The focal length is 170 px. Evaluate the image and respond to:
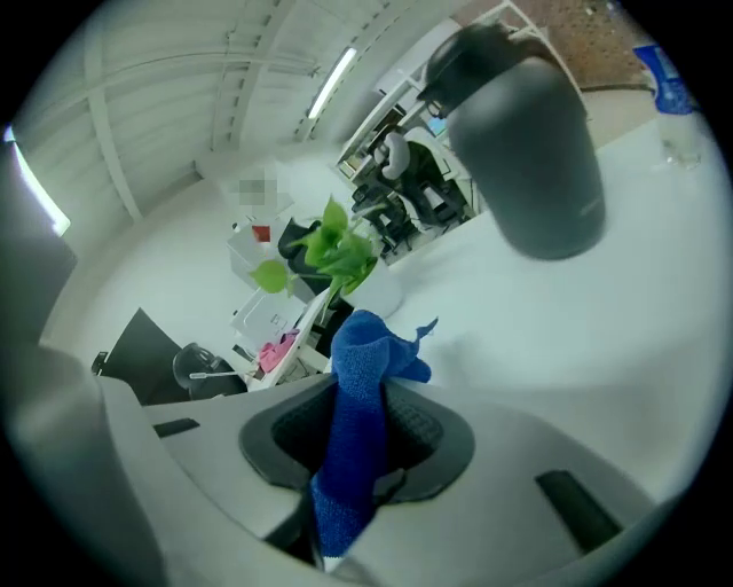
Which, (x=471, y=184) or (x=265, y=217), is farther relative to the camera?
(x=265, y=217)

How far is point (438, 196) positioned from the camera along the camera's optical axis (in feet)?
3.78

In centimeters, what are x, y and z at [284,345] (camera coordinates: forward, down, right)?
(64.0, 22.7, -32.1)

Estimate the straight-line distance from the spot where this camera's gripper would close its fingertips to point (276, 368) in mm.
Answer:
644

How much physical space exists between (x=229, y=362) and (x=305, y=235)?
4.480ft

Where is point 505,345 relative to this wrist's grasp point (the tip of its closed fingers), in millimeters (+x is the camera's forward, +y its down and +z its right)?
(20, -2, 134)

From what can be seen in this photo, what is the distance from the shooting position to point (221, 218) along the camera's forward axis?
1.53 metres

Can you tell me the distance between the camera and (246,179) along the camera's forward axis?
164.8cm

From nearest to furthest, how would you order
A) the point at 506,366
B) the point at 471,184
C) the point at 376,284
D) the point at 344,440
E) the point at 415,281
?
the point at 344,440
the point at 506,366
the point at 376,284
the point at 415,281
the point at 471,184

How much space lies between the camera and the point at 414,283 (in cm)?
31.4

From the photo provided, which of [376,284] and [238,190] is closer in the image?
[376,284]

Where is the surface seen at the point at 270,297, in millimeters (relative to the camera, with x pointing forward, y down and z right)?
(774, 41, -451)

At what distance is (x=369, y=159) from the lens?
2725 mm

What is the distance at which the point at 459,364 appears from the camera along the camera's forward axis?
0.497ft

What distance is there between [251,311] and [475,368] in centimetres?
84.2

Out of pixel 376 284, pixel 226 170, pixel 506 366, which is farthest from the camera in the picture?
pixel 226 170

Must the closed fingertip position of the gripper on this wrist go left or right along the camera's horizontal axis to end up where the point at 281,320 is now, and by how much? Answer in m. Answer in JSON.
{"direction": "left", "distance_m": 0.393}

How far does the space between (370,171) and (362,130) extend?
890mm

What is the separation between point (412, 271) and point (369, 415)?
11.87 inches

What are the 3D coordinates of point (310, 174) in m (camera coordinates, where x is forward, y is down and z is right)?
(2.564, -1.949, -0.911)

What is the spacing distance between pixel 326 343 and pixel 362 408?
3.427 feet

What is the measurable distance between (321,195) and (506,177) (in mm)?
2916

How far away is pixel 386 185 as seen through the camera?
1.29 m

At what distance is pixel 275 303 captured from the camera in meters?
0.78

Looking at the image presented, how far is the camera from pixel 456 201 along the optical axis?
111.1 centimetres

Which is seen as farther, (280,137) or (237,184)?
(280,137)

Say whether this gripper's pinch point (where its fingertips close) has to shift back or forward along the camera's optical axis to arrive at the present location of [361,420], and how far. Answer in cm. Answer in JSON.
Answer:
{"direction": "back", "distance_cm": 2.0}
